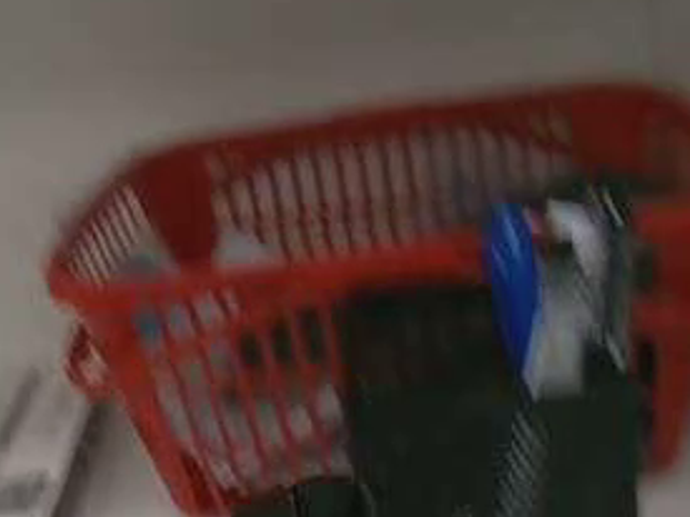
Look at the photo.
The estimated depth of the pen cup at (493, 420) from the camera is 0.241 meters.
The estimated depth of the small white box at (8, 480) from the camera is 0.389 meters.
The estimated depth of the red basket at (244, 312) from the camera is 0.320 meters.
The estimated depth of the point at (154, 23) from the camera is 0.468 meters.
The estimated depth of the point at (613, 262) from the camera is 0.232 meters.
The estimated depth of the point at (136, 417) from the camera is 0.357 meters.
